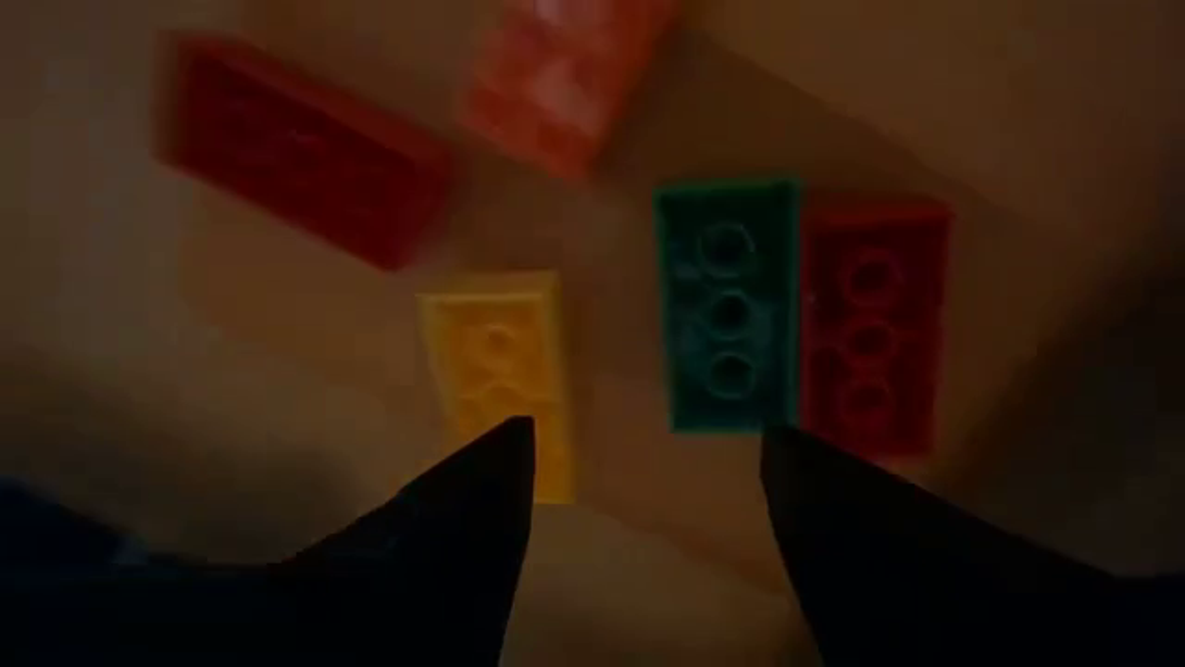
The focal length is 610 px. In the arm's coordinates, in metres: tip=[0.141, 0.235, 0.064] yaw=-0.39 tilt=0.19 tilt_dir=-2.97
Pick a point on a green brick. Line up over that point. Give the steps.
Green brick: at (730, 219)
Spot straight below the gripper: (672, 328)
Gap right in the image ≈ 0.011 m
Gap up in the image ≈ 0.027 m
Image right, in the arm's axes = (cos(yaw), sin(yaw)) = (cos(-0.39), sin(-0.39)) = (0.925, -0.380)
Image up, in the arm's axes = (-sin(yaw), cos(yaw)) = (0.380, 0.925)
Move = gap right × image right + gap up × image up = 0.011 × (0.925, -0.380) + 0.027 × (0.380, 0.925) = (0.020, 0.021) m
Goal = tip + move = (0.141, 0.235) + (0.020, 0.021) = (0.161, 0.256) m
Distance to move = √(0.020² + 0.021²) = 0.029 m
Already lined up (within 0.02 m)? 0.029 ≥ 0.02, so no
